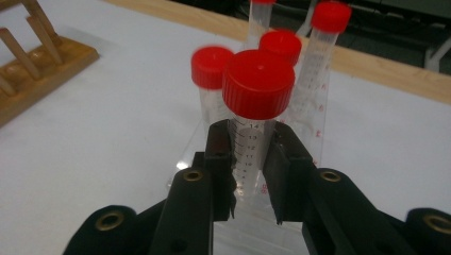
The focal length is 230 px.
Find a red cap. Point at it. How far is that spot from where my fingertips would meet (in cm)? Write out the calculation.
Where the fingertips would meet: pixel (243, 140), depth ≈ 11.2 cm
Red cap: pixel (259, 74), depth ≈ 5.5 cm
Ahead = object depth - fingertip depth = 5.5 - 11.2 = -5.7 cm
Right of the fingertips ≈ -0.1 cm
Down from the fingertips ≈ -1.9 cm
Straight-line distance = √(ahead² + right² + down²) = √((-5.7)² + (-0.1)² + (-1.9)²) = 6.0 cm
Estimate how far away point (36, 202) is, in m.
0.188
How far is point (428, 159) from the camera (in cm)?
22.0
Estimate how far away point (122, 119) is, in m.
0.245
